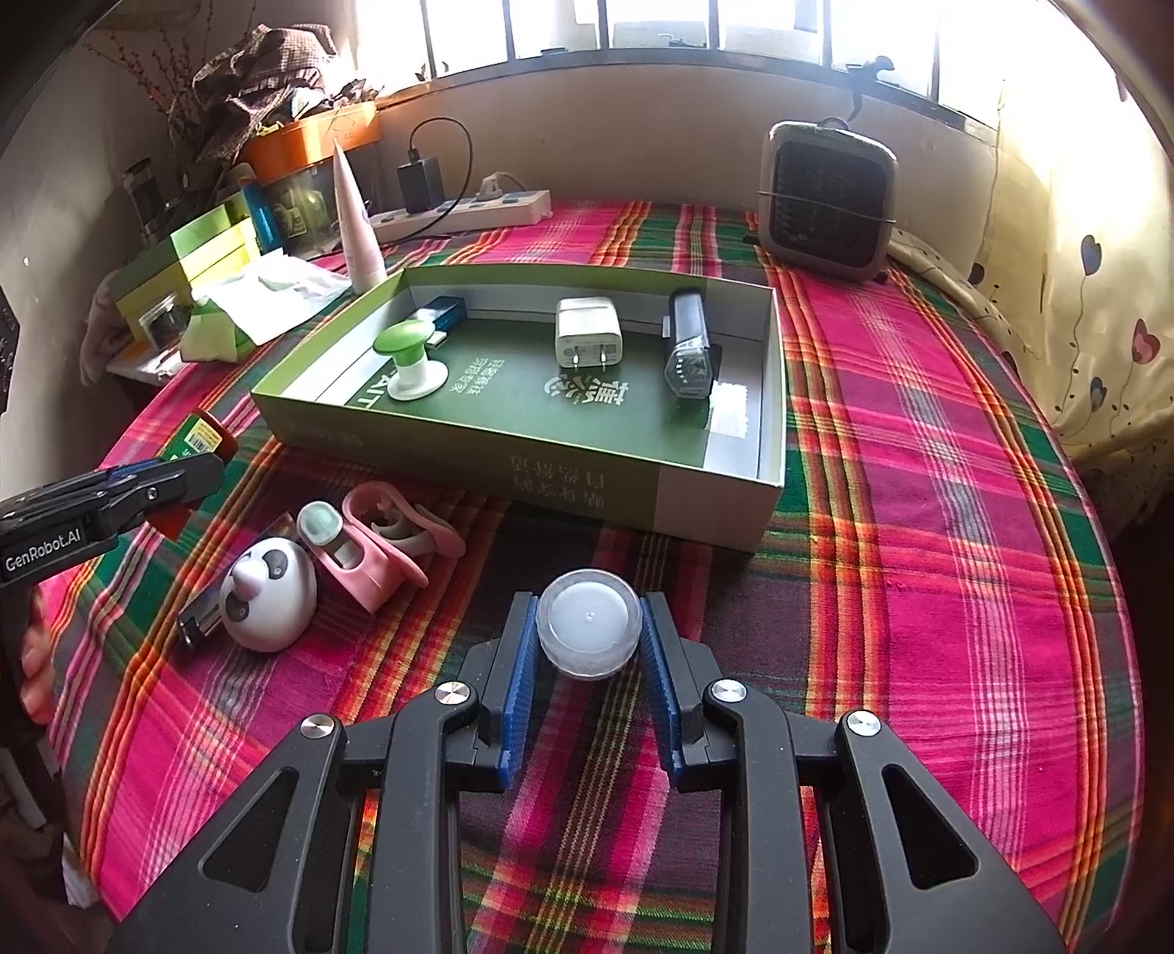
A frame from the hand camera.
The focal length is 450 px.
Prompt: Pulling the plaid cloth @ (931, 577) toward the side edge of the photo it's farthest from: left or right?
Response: left

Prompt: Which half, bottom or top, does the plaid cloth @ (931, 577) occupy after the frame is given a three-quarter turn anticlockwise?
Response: bottom

